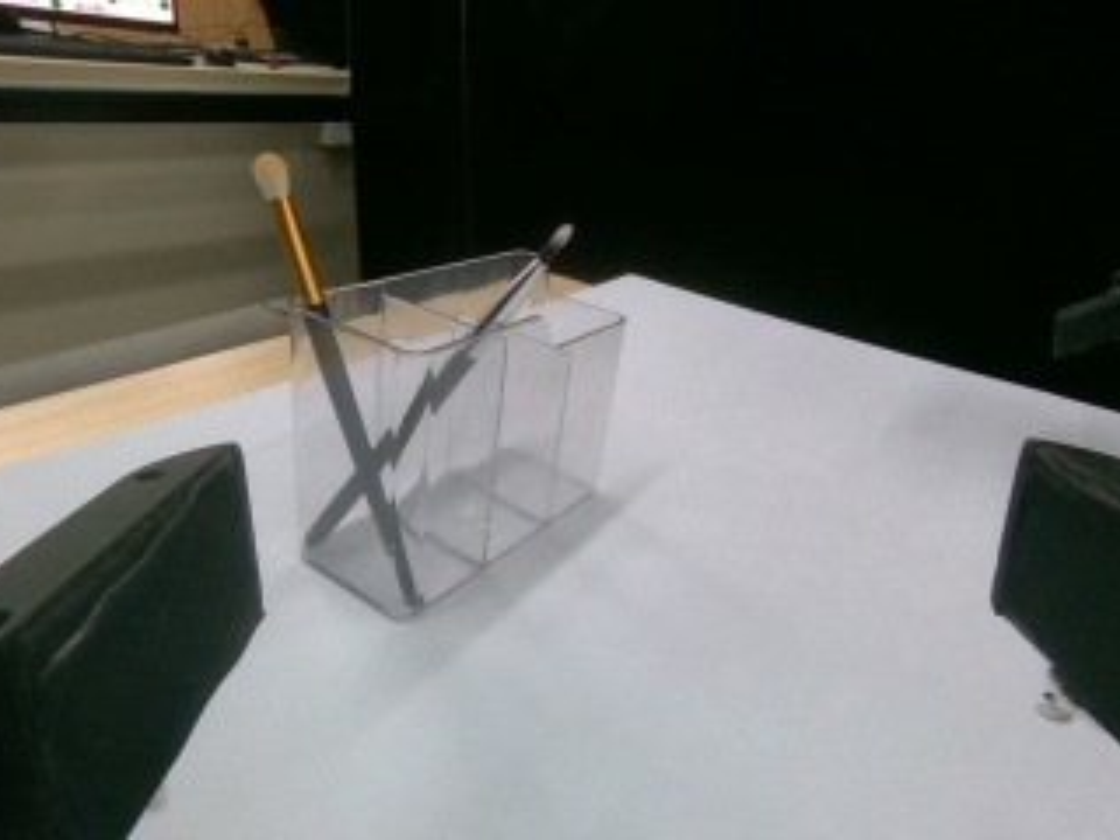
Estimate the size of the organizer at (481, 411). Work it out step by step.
True size ≈ 12.3 cm
Opposite edges: (453, 263), (470, 574)
Size in the image = √((470 - 453)² + (574 - 263)²) = 311 px
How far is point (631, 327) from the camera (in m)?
0.57
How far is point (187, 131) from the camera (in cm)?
146.5
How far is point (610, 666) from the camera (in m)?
0.26
